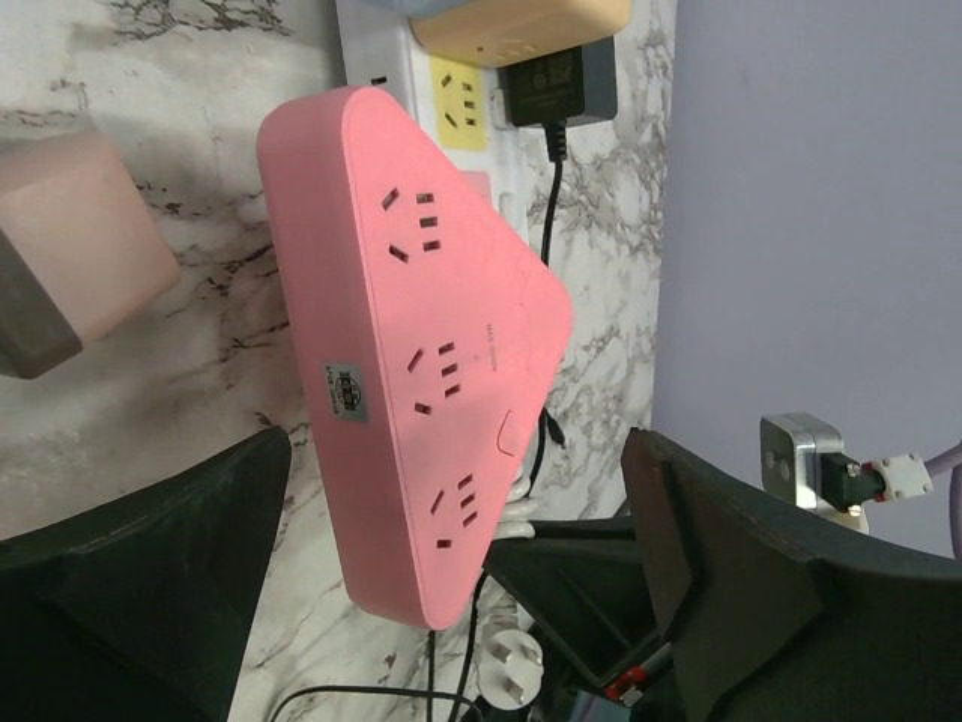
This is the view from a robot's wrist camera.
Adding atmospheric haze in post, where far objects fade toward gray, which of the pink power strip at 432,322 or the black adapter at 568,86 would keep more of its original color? the pink power strip
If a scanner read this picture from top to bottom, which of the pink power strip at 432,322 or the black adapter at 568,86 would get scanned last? the pink power strip
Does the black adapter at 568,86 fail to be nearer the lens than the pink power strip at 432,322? yes
